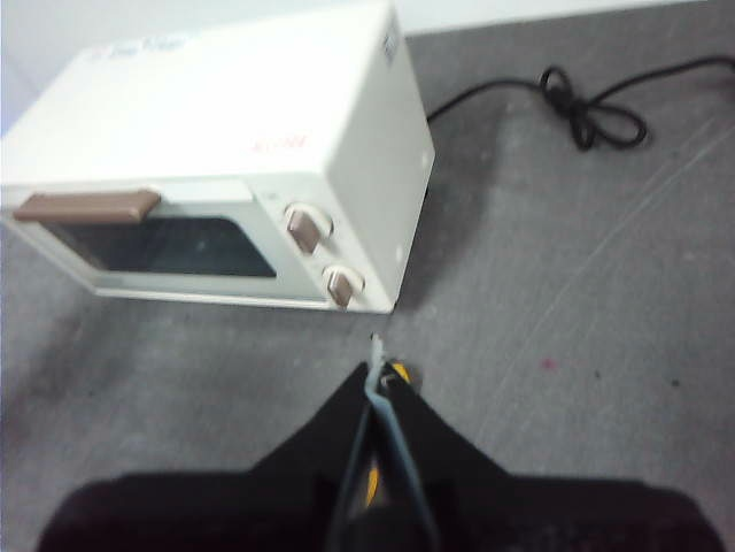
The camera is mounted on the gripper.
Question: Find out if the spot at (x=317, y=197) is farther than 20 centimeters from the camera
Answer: Yes.

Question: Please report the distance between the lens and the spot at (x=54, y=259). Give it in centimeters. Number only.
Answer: 54.6

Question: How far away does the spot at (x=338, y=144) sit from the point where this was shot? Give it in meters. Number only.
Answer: 0.343

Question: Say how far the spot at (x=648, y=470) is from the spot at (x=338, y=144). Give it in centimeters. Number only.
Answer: 30.6

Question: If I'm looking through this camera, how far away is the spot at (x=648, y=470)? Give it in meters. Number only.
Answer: 0.356

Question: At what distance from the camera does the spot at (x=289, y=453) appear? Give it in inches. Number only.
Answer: 3.3

